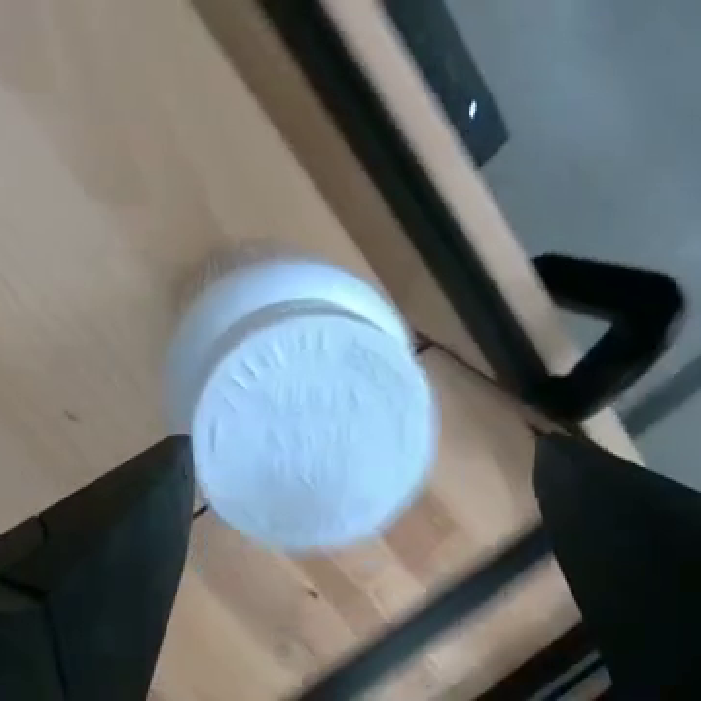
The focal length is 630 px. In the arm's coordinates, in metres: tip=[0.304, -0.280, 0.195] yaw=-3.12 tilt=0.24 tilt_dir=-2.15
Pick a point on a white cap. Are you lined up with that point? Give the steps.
White cap: pixel (302, 427)
Going straight down, the gripper lands at: (348, 416)
Gap right in the image ≈ -0.009 m
Gap up in the image ≈ -0.002 m
Image right, in the arm's axes = (cos(yaw), sin(yaw)) = (cos(-3.12), sin(-3.12)) = (-1.000, -0.022)
Image up, in the arm's axes = (-sin(yaw), cos(yaw)) = (0.022, -1.000)
Move = gap right * image right + gap up * image up = -0.009 * (-1.000, -0.022) + (-0.002) * (0.022, -1.000) = (0.009, 0.002) m
New position = tip + move = (0.304, -0.280) + (0.009, 0.002) = (0.313, -0.278) m
Length of the move = sqrt(0.009^2 + 0.002^2) = 0.009 m
Lined up (within 0.02 m)? 0.009 < 0.02, so yes
